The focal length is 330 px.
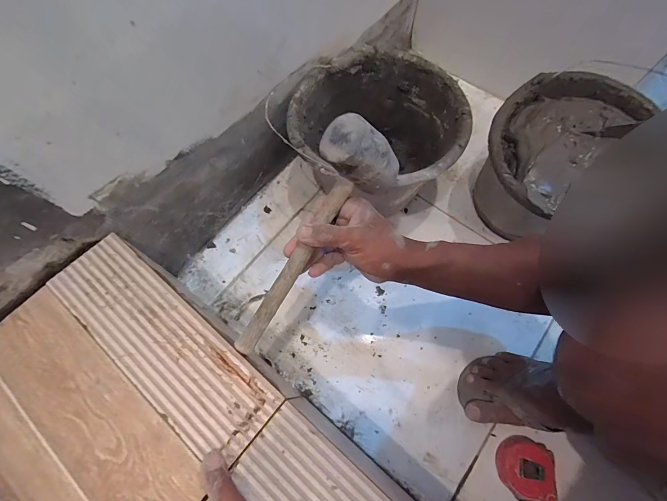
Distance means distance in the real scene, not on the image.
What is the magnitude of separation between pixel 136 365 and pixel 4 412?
14.7 centimetres

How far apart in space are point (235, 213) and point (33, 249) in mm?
333

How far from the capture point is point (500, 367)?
20.95 inches

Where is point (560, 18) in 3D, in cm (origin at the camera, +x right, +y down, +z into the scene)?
(49.2, -50.2, 70.9)

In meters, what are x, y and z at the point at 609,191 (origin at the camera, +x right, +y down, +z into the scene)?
(0.381, -0.082, 0.451)

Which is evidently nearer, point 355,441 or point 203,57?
point 203,57

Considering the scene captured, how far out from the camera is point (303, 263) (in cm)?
37.4

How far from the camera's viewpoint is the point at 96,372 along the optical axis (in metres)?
0.379

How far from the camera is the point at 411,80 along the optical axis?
0.588m

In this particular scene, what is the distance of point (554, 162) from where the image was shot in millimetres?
478

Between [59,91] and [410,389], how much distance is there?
590 millimetres

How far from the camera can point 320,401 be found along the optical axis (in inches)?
21.38

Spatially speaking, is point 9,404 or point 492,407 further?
point 492,407

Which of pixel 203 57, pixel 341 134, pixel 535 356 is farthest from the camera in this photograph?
pixel 535 356

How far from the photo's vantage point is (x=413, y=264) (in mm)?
358

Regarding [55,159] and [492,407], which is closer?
[55,159]

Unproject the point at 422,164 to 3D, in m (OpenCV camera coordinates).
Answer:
(0.179, -0.173, 0.658)

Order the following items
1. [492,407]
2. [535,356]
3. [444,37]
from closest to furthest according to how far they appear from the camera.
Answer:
1. [492,407]
2. [535,356]
3. [444,37]

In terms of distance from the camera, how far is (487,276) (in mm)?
369

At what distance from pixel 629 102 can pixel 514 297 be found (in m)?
0.436

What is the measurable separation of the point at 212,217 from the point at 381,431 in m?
0.474

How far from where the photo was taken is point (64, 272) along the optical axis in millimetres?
427

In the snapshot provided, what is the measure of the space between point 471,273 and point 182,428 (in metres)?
0.361
